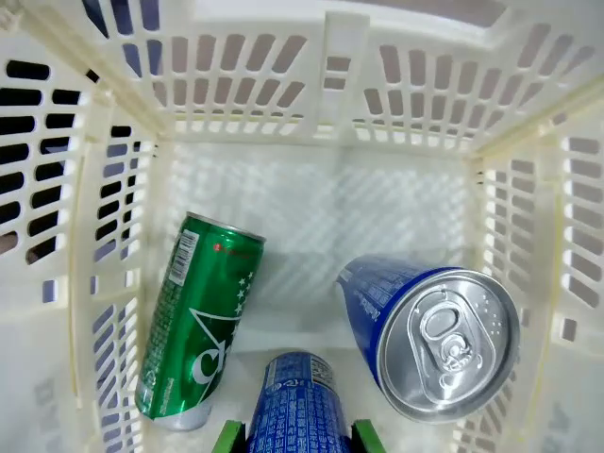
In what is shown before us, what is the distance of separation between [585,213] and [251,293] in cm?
21.4

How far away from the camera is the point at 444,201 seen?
0.739ft

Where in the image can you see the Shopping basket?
(330, 104)

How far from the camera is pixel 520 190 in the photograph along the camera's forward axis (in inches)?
6.41

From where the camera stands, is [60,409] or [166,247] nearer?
[60,409]

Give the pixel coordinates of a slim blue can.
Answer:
(294, 412)

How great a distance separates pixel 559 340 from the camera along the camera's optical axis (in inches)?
4.78

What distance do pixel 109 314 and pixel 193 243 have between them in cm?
7.2

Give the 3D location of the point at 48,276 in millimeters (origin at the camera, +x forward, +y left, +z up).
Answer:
(119, 110, -19)

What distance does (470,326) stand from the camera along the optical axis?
0.318 ft

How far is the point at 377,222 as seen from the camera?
230 mm

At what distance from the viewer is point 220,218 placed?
0.748ft

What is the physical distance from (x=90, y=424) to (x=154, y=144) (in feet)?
0.585

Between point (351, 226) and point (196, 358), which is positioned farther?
point (351, 226)

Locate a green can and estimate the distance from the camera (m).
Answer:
(198, 316), 0.171 m

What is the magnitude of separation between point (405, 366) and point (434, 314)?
1.8 cm

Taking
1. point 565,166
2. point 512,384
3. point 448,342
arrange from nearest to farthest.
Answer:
point 448,342 < point 565,166 < point 512,384

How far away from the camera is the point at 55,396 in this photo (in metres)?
0.114

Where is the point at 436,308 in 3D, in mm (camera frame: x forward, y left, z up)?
(97, -41, -23)

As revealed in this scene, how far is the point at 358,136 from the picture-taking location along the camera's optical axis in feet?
0.662
